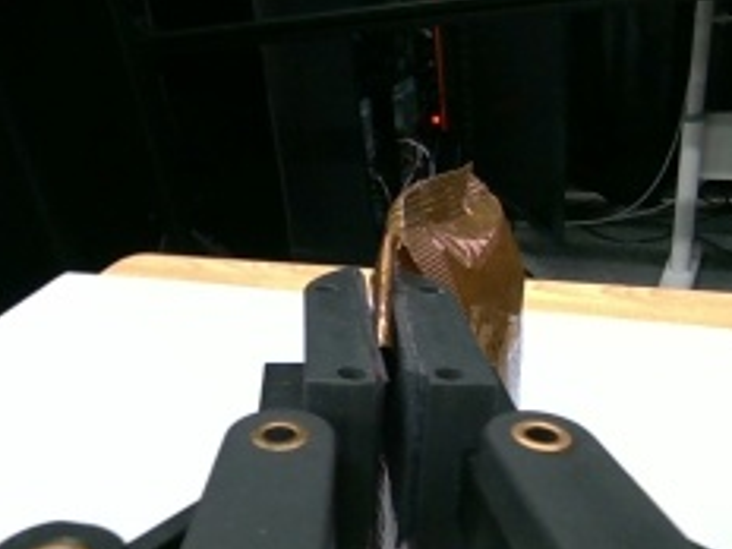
Comparing how far the spot at pixel <175, 260> and the spot at pixel <61, 310> are from the camera, the farther is the spot at pixel <175, 260>.
Seen from the camera, the spot at pixel <635, 175> lies at a depth of 1933 mm.
The spot at pixel <597, 80> sits 1856 mm from the camera.
